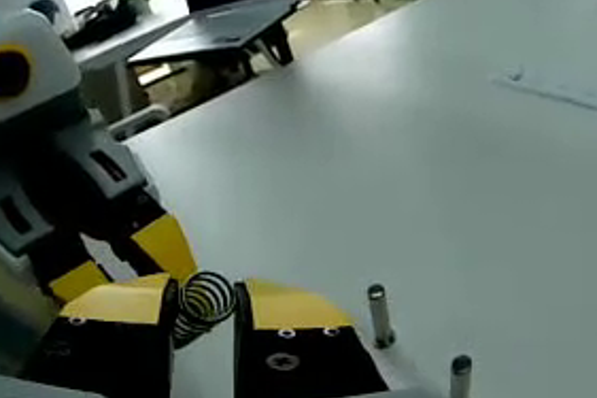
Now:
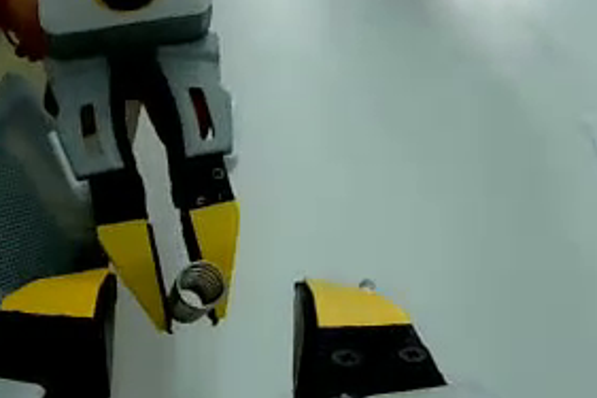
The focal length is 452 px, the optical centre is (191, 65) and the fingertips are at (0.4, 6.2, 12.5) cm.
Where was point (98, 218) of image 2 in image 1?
[47, 277]
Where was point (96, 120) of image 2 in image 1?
[18, 206]
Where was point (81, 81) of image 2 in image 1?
out of view
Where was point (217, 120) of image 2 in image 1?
[125, 166]
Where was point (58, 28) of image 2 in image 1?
out of view
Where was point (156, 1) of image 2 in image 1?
[33, 79]
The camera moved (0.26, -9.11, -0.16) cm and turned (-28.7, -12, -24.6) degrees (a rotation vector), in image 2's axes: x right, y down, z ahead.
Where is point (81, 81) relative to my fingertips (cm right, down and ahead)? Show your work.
Match in image 1: out of view, so can't triangulate
Depth by eye ≈ 20.1 cm
Right of the camera = (x - centre x) * depth / focal length = (81 - 191) * 20.1 / 452 = -4.9 cm
Down from the camera = (y - centre y) * depth / focal length = (81 - 65) * 20.1 / 452 = 0.7 cm
Offset = (right, down, depth) - fingertips = (-4.9, 0.7, 20.1) - (0.4, 6.2, 12.5) = (-5.3, -5.5, 7.6) cm
Between the fingers? no
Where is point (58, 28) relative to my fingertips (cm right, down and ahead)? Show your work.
Match in image 1: out of view, so can't triangulate
Depth by eye ≈ 18.7 cm
Right of the camera ≈ -5.7 cm
Down from the camera ≈ -1.6 cm
Offset = (right, down, depth) - fingertips = (-5.7, -1.6, 18.7) - (0.4, 6.2, 12.5) = (-6.1, -7.8, 6.2) cm
Between the fingers? no
